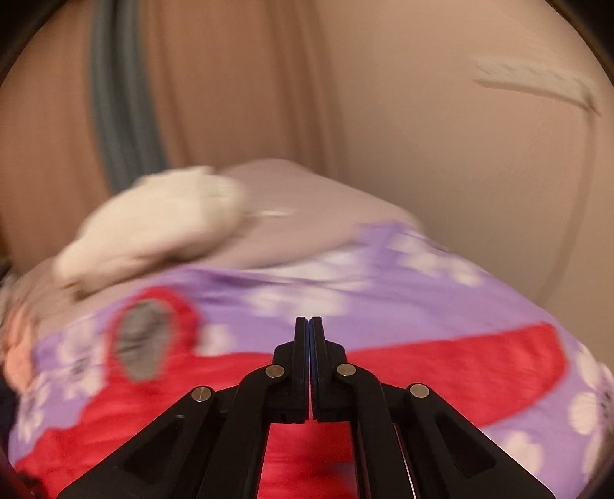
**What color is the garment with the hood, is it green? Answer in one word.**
Red

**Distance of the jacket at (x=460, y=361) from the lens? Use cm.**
About 23.5 cm.

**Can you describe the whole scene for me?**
A black two-fingered gripper reaches over a bed where a red garment is spread out on a floral cover. Behind it are a cream-colored soft bundle and beige bedding, with curtains at the back left. A white strip with a cord hanging from it is fixed to the plain wall on the right.

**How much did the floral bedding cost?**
I can't tell its price from the photo.

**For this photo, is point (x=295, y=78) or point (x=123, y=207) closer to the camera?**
Point (x=123, y=207).

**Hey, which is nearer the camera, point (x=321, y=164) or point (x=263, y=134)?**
Point (x=263, y=134).

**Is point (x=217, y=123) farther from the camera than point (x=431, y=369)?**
Yep.

